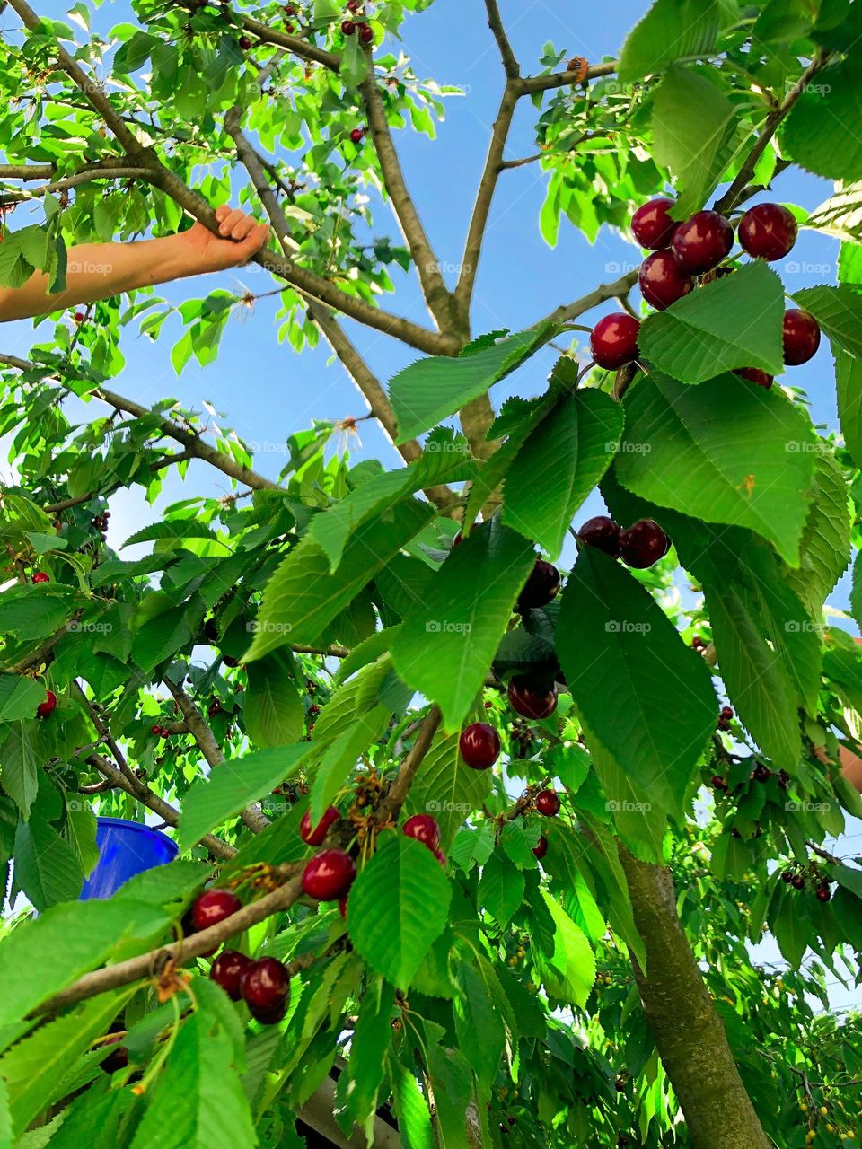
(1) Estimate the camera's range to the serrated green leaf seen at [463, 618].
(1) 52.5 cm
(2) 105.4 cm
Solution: (1) 52.5 cm
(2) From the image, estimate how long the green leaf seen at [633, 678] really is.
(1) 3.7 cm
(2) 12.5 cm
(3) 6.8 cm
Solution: (2) 12.5 cm
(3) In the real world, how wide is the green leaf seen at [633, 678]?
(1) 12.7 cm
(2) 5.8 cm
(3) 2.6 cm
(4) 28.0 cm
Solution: (2) 5.8 cm
